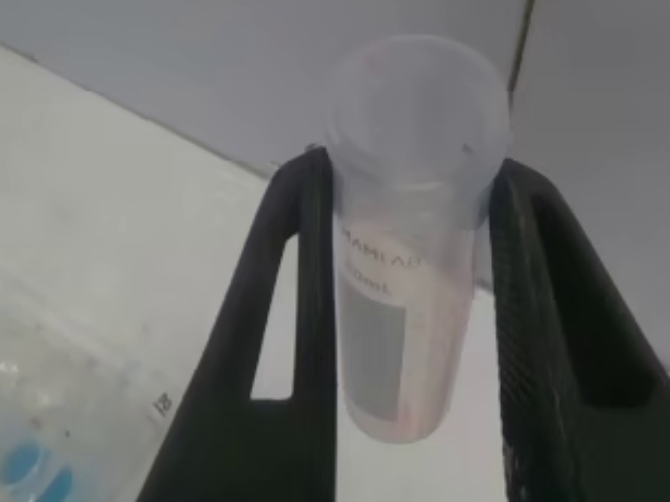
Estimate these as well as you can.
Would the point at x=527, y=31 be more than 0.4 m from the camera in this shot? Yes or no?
No.
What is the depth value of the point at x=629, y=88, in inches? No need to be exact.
11 in, roughly.
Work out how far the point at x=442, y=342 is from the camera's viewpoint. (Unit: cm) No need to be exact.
15 cm, roughly.
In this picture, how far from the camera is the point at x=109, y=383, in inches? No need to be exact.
Estimated at 17 in.
